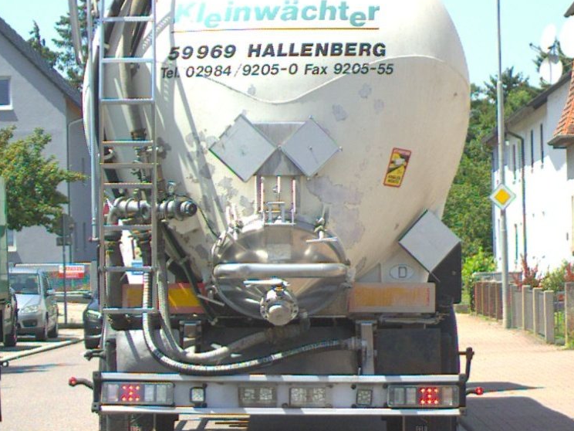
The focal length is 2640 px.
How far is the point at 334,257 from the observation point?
53.3 ft

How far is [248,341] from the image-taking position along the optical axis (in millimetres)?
16878

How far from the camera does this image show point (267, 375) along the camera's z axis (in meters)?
16.1

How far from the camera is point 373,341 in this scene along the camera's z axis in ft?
53.8

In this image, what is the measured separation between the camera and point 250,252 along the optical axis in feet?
53.3
